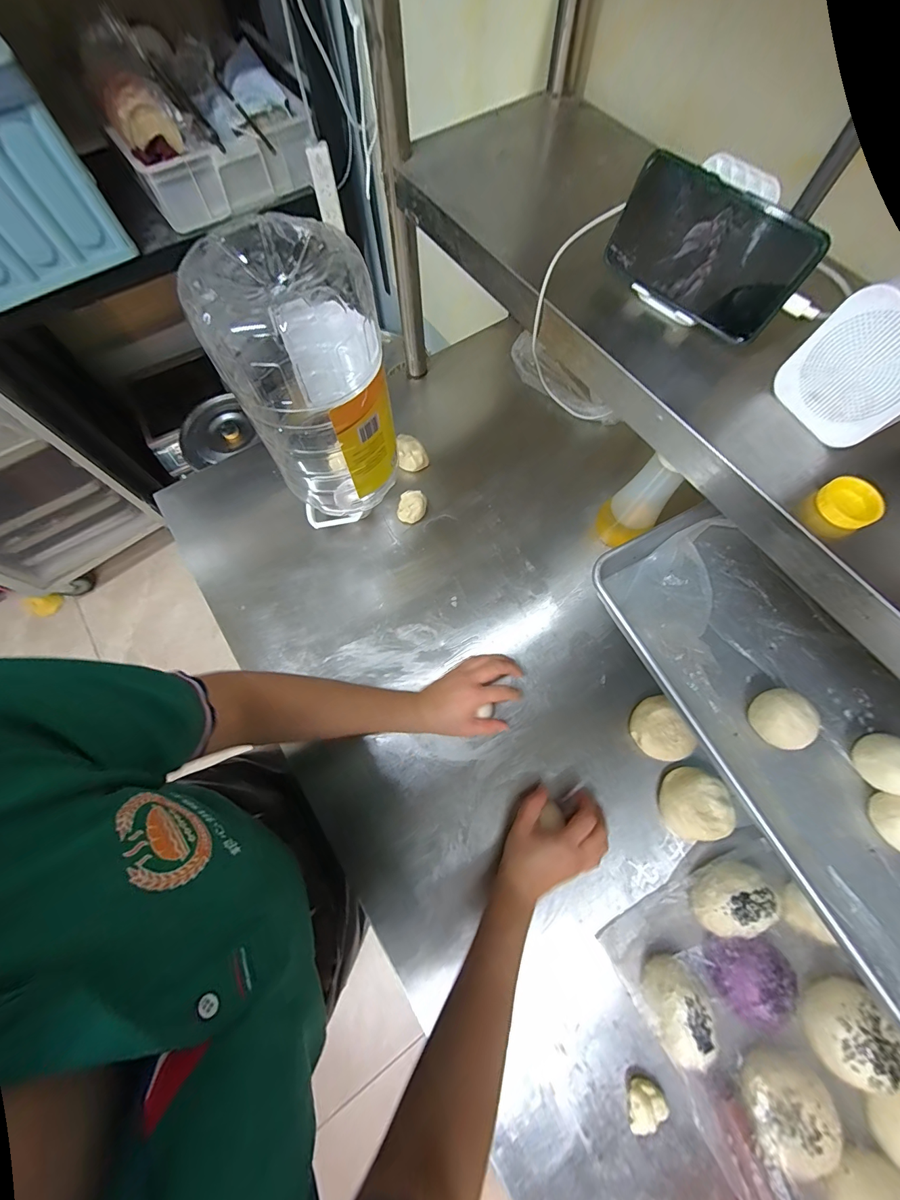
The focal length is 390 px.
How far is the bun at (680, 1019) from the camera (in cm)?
40.2
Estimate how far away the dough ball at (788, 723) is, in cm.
38.7
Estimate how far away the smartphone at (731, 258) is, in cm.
32.9
